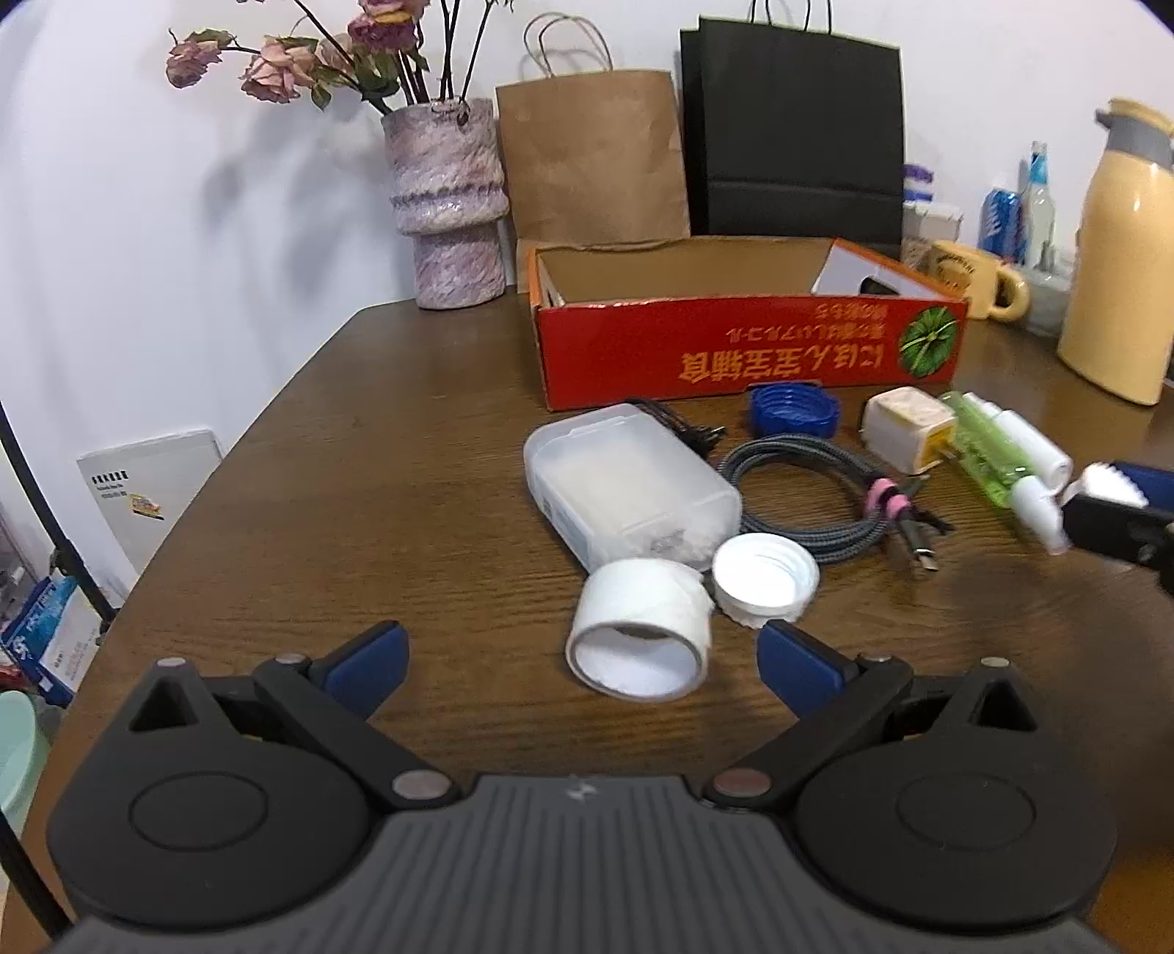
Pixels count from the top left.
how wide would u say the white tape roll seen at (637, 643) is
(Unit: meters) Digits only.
0.042
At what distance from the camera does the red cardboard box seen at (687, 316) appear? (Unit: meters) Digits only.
0.320
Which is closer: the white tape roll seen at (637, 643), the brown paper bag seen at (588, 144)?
white tape roll
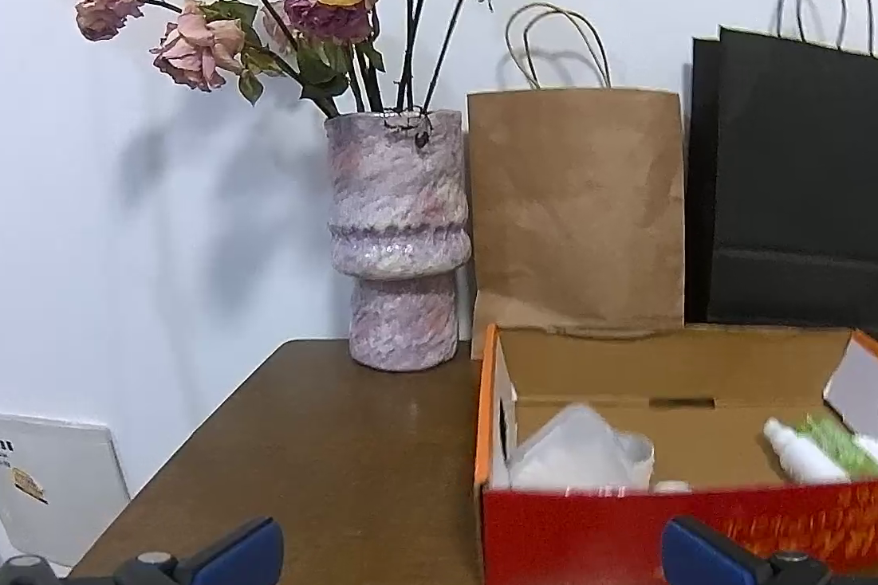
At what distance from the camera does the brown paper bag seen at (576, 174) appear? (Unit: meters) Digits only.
0.528
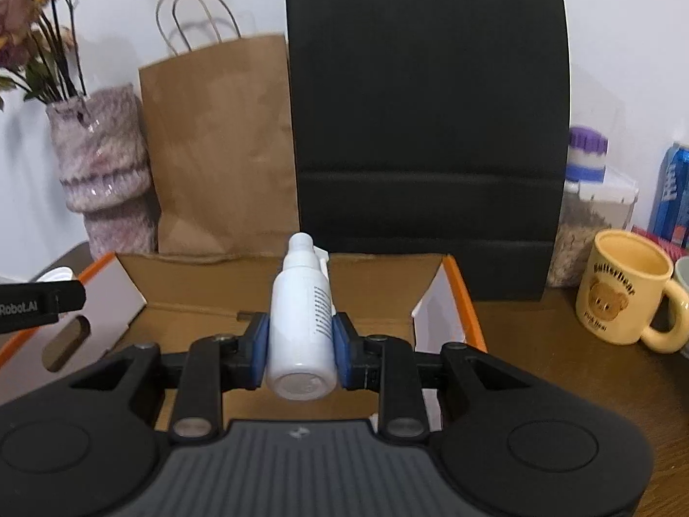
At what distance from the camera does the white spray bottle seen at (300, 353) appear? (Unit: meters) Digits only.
0.114
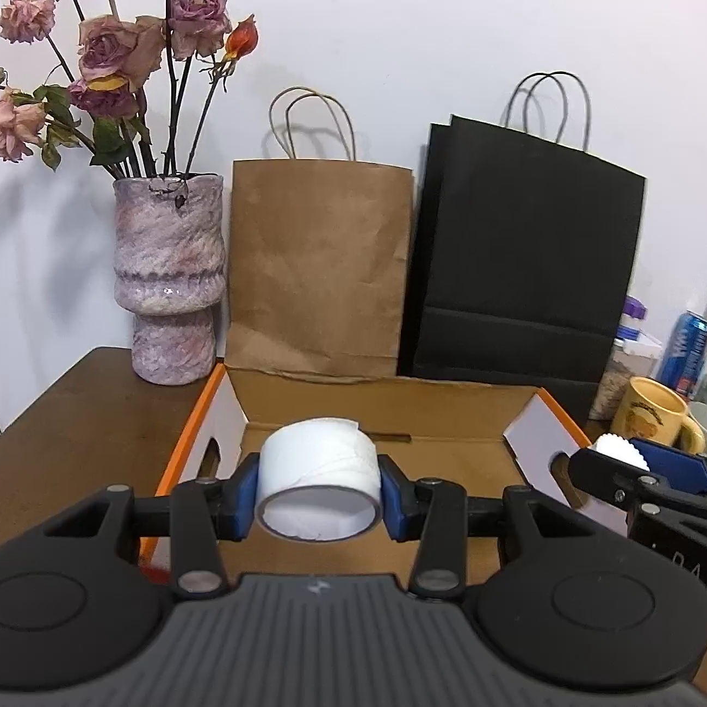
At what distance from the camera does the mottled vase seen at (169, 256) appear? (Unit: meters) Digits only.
0.386
